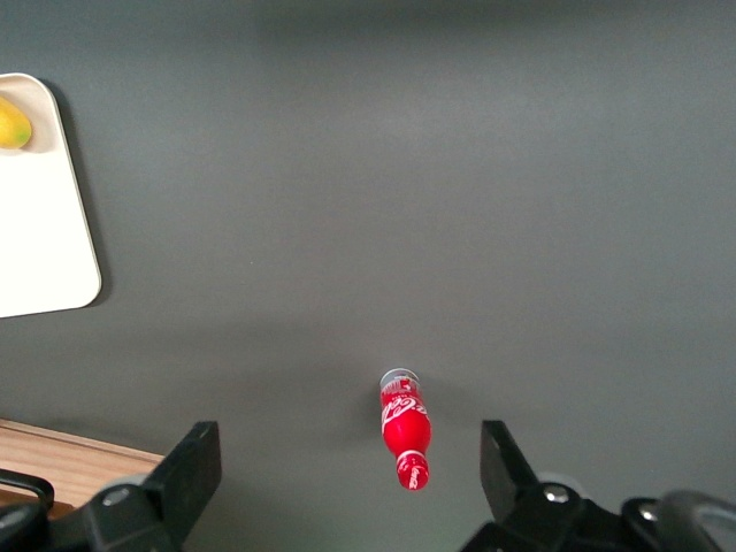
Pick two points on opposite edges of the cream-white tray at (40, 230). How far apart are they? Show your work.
Actual size ~ 25.5 cm
Edge pixels: (51, 92), (51, 311)
Size in pixels = 311 - 92 = 219 px
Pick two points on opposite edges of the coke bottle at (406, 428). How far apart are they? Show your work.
Actual size ~ 5.1 cm
Edge pixels: (382, 431), (431, 427)
Size in pixels = sqrt((431 - 382)**2 + (431 - 427)**2) = 49 px
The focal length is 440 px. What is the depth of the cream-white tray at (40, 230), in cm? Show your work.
Distance = focal length * actual size / size in pixels = 440 * 25.5 / 219 = 51.2 cm
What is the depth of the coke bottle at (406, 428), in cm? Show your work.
Distance = focal length * actual size / size in pixels = 440 * 5.1 / 49 = 45.8 cm
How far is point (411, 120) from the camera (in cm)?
51.5
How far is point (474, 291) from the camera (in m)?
0.56
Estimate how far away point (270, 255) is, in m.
0.54
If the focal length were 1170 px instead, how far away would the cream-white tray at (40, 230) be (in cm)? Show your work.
Distance = focal length * actual size / size in pixels = 1170 * 25.5 / 219 = 136.2 cm
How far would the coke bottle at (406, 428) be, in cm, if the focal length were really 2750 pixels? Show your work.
Distance = focal length * actual size / size in pixels = 2750 * 5.1 / 49 = 286.2 cm
